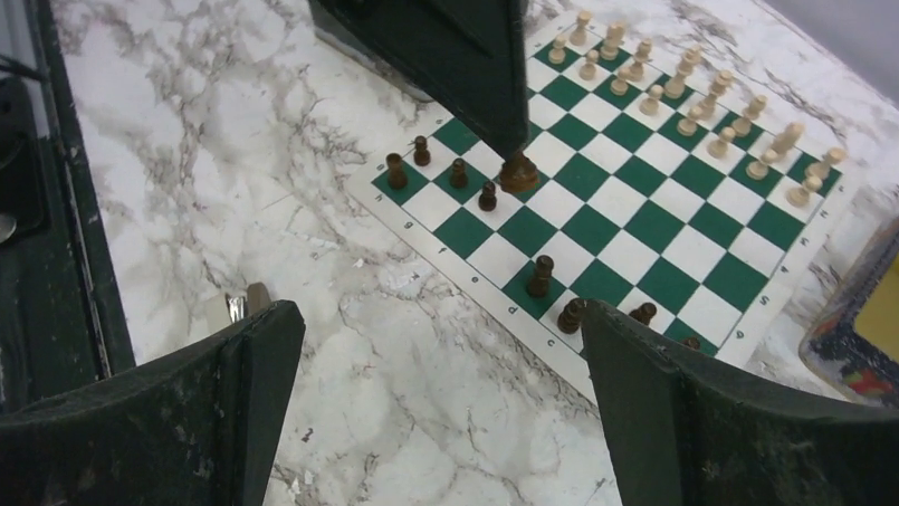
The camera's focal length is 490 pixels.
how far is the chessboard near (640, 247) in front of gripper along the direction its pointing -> 6.7 in.
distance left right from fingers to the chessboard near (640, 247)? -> Right by 6.1 in.
